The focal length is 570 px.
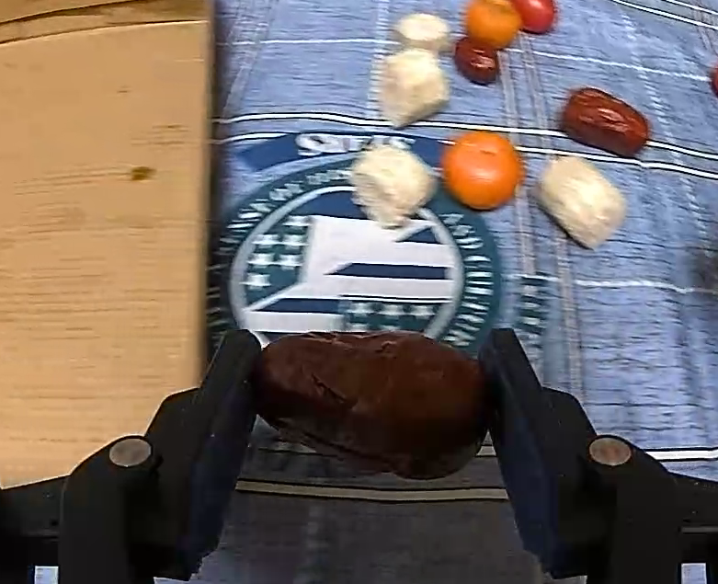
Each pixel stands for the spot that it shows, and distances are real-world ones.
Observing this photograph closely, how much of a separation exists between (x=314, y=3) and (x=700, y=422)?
30.8cm

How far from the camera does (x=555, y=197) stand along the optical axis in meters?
0.211

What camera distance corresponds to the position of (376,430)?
3.88 inches

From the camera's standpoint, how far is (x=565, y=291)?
207mm

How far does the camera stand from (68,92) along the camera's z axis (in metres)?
0.264

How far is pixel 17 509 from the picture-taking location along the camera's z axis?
0.072 metres

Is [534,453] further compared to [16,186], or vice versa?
[16,186]

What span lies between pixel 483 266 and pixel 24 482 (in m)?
0.183

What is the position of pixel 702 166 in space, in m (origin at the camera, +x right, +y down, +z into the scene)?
(0.173, -0.057, 0.243)

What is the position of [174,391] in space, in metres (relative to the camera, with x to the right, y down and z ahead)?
(-0.062, 0.035, 0.182)

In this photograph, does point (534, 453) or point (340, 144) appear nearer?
point (534, 453)

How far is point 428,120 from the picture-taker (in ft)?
0.849

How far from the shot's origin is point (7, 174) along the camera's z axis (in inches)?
8.97

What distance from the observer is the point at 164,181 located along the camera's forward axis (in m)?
0.234

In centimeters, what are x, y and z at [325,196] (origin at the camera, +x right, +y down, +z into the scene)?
(-1.4, -4.0, 23.4)

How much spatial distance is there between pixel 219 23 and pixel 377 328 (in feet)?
0.730

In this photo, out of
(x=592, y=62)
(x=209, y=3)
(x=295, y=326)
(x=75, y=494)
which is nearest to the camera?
(x=75, y=494)

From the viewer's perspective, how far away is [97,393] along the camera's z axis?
0.178m

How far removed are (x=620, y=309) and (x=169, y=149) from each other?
8.11 inches

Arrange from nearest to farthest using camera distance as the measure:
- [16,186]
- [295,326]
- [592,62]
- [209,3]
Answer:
[295,326] < [16,186] < [209,3] < [592,62]

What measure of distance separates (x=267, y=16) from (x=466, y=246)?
7.87 inches

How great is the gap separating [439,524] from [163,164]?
0.187m

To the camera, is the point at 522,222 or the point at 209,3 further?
the point at 209,3
